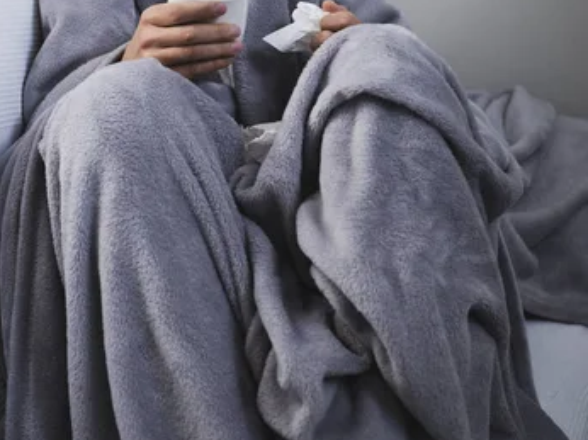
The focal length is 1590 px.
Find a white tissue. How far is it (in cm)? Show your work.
Pixel: (296, 29)
Edges: (274, 48), (320, 9)
Apparent span = sqrt((320 - 274)**2 + (48 - 9)**2) = 60 px
Actual span ~ 6.8 cm
Depth = focal length * actual span / apparent span = 1590 * 6.8 / 60 = 180.2 cm
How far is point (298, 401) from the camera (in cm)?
144.1
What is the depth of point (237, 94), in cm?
183.0
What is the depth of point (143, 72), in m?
1.551
